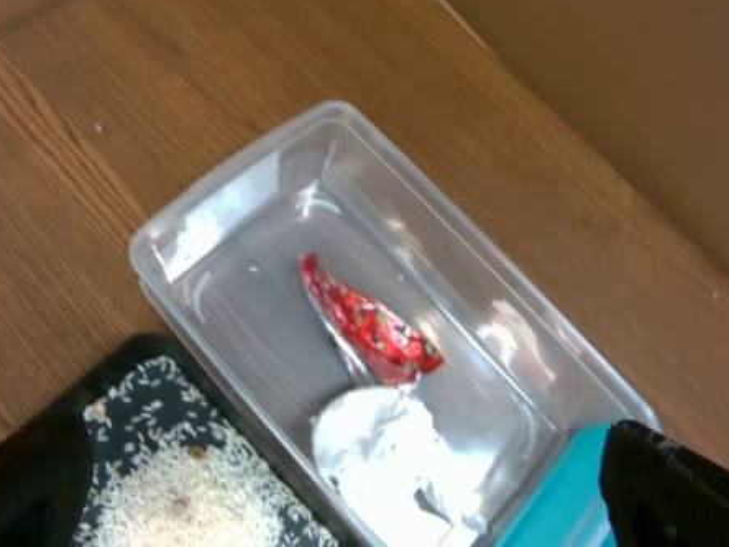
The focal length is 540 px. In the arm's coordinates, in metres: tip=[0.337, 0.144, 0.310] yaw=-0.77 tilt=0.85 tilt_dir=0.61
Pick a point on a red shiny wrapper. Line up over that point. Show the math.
Red shiny wrapper: pixel (401, 357)
Going straight down, the gripper lands at: (251, 453)
Gap right in the image ≈ 0.105 m
Gap up in the image ≈ 0.070 m
Image right, in the arm's axes = (cos(yaw), sin(yaw)) = (cos(-0.77), sin(-0.77)) = (0.718, -0.696)
Image up, in the arm's axes = (-sin(yaw), cos(yaw)) = (0.696, 0.718)
Move = gap right × image right + gap up × image up = 0.105 × (0.718, -0.696) + 0.070 × (0.696, 0.718) = (0.124, -0.023) m
Target = tip + move = (0.337, 0.144) + (0.124, -0.023) = (0.461, 0.121) m
Length of the move = √(0.124² + (-0.023)²) = 0.126 m
Already lined up (within 0.02 m)? 0.126 ≥ 0.02, so no
